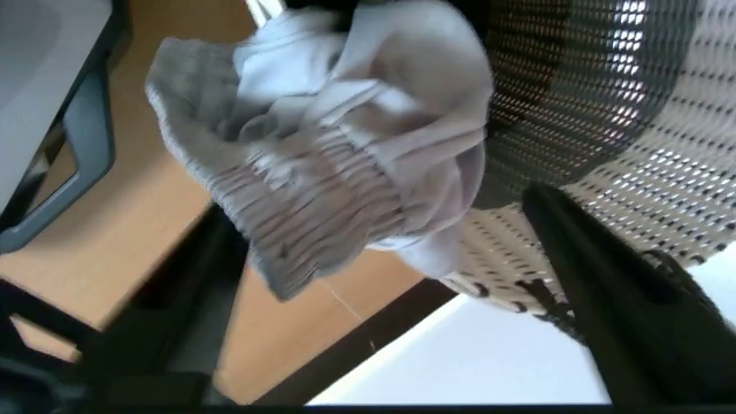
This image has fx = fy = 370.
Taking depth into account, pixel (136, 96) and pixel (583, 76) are 58 cm apart.
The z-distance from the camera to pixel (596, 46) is 44 cm.
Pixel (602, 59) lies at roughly 44 cm from the camera.
